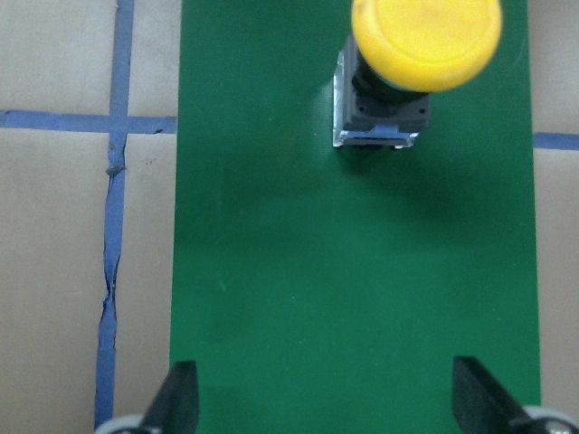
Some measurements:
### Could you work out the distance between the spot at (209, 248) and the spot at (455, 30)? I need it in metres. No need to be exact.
0.11

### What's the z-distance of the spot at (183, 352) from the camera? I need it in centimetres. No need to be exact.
16

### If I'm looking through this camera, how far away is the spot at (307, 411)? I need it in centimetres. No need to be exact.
16

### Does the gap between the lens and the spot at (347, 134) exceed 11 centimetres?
Yes

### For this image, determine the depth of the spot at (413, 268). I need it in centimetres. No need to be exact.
17

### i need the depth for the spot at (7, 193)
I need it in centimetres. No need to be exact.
23

